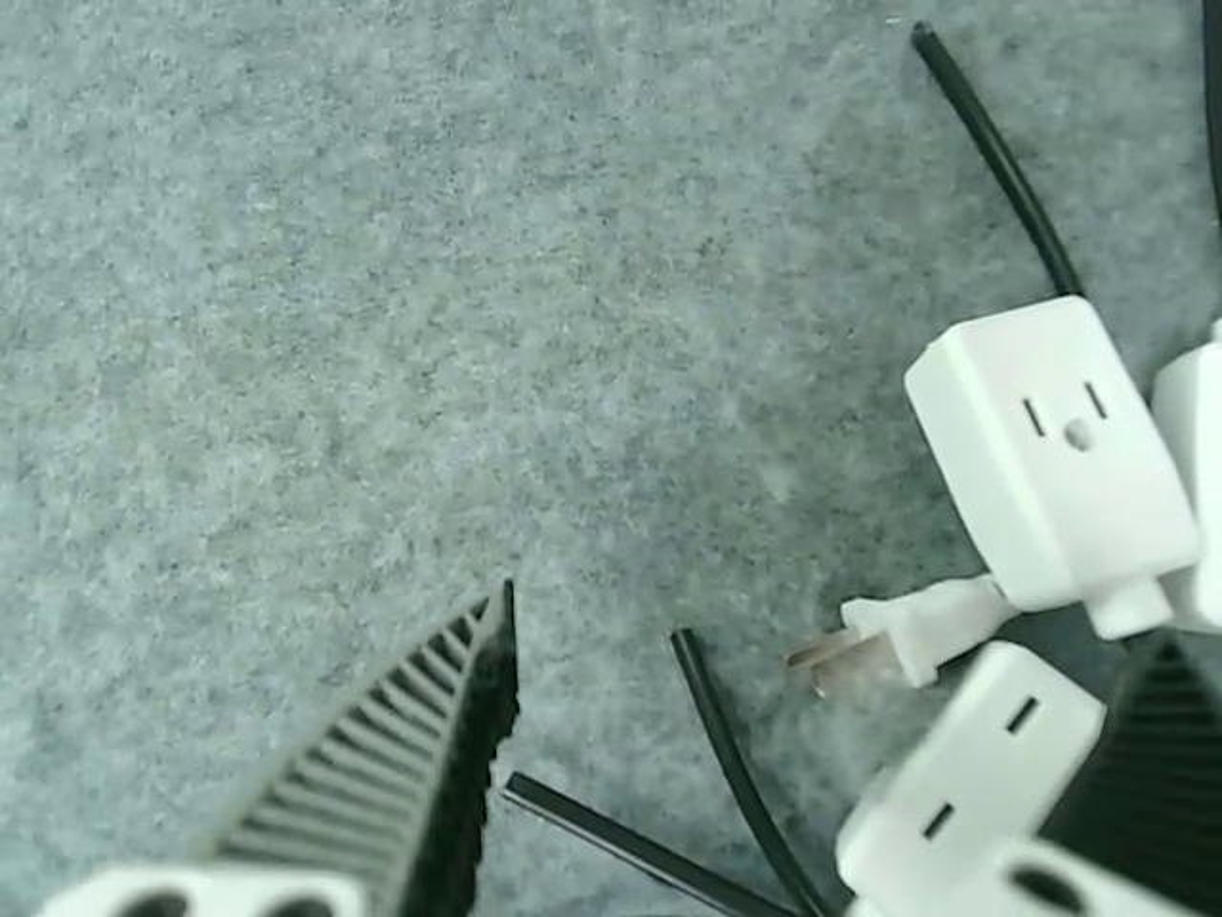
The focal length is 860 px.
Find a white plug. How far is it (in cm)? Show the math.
Position in the image: (919, 631)
Edge pixels: (787, 662), (1006, 619)
Size in the image = √((1006 − 787)² + (662 − 619)²) = 223 px
True size ≈ 3.8 cm
Depth = focal length × true size / size in the image = 860 × 3.8 / 223 = 14.7 cm
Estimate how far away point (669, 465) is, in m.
0.174
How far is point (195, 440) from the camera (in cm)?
19.0
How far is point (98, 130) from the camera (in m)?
0.216
